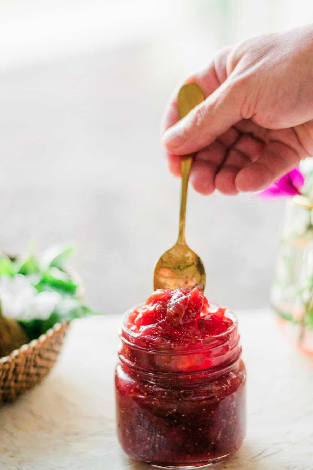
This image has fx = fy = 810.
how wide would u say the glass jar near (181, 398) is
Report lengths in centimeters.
7.3 centimeters
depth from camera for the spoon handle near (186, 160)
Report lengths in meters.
0.520 meters
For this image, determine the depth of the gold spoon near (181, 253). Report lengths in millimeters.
490 millimeters
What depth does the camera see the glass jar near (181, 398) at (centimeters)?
42.8 centimeters
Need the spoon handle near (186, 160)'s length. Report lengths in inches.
4.0 inches
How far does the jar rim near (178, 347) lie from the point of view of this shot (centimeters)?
42.6 centimeters
